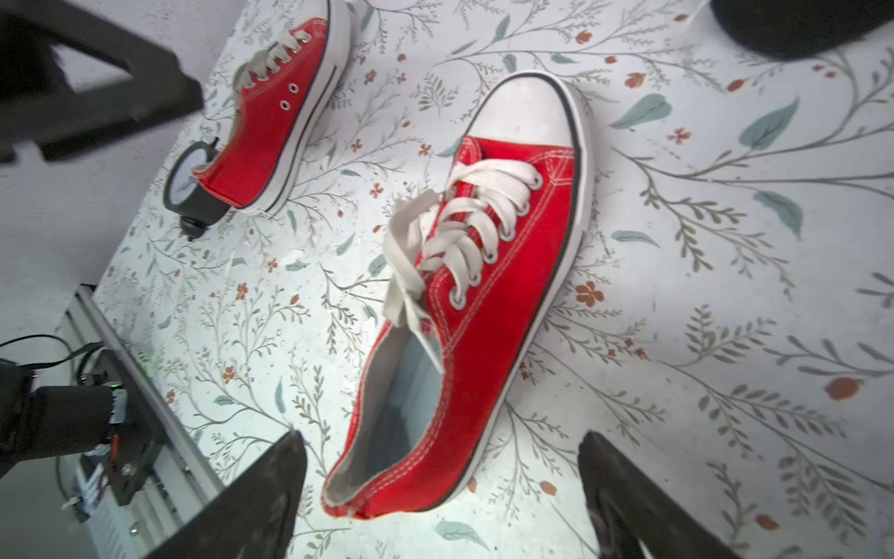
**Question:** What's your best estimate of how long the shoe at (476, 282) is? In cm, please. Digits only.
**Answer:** 23.2

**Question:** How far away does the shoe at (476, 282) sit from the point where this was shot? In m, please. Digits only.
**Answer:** 0.151

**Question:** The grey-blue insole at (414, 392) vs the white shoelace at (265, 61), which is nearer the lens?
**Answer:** grey-blue insole

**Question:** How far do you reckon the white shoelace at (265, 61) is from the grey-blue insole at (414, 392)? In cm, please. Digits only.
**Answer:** 34.0

